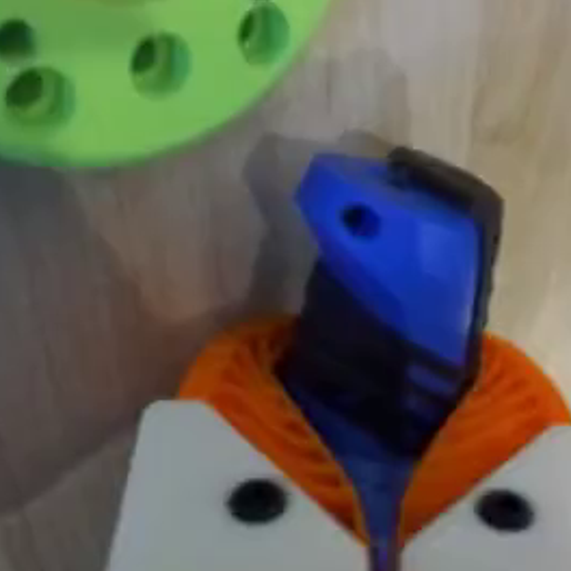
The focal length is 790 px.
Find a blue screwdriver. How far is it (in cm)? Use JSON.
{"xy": [392, 303], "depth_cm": 17.0}
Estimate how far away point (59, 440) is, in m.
0.170
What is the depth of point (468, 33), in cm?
19.6
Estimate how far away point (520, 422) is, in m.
0.160
